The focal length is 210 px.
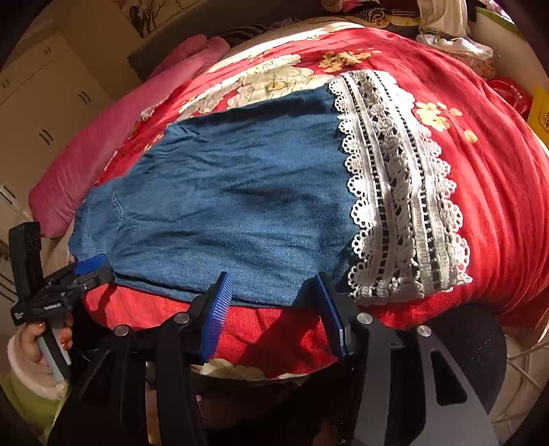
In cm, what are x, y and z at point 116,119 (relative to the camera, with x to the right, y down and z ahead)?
(-59.4, -40.6, 56.2)

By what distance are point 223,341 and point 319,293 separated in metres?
0.090

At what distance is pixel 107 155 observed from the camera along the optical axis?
0.570 metres

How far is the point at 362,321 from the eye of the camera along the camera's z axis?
69mm

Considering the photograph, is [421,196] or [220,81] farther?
[220,81]

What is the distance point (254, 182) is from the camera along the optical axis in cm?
15.2

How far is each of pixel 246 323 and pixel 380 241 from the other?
0.102m

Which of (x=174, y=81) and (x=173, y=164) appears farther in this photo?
(x=174, y=81)

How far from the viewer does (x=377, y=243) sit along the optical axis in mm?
103

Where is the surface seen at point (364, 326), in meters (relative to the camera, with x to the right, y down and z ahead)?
(0.034, 0.037, 0.066)

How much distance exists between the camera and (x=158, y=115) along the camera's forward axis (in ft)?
1.714

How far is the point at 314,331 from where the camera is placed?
11.9 cm

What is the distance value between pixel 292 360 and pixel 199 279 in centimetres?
8.9

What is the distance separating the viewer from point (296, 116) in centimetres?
17.9

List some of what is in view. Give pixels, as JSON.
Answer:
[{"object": "yellow-green sleeve", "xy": [20, 395]}, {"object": "pale fleecy cuff", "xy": [15, 363]}]

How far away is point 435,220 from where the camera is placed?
0.079 metres

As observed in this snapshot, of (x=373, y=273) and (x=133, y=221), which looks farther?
(x=133, y=221)

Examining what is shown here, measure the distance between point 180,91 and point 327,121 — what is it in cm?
65.5
